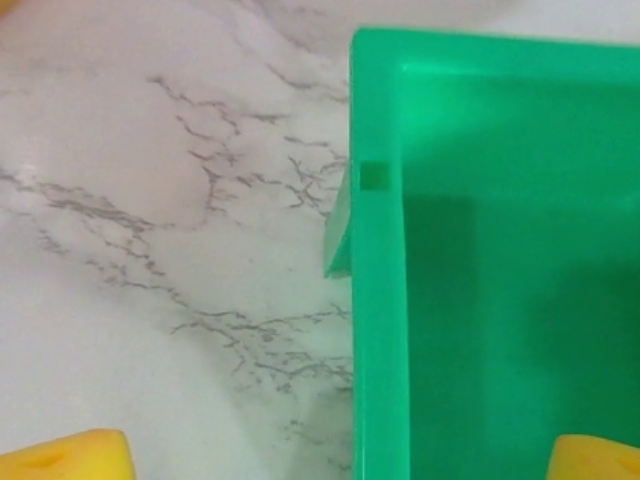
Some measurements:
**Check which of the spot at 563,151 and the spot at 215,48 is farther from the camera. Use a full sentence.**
Comparing the spot at 563,151 with the spot at 215,48, the object at greater depth is the spot at 215,48.

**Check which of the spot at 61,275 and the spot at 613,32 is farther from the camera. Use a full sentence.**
Comparing the spot at 61,275 with the spot at 613,32, the object at greater depth is the spot at 613,32.

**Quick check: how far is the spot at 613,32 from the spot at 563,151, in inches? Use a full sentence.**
In the real scene, the spot at 613,32 and the spot at 563,151 are separated by 3.6 inches, point to point.

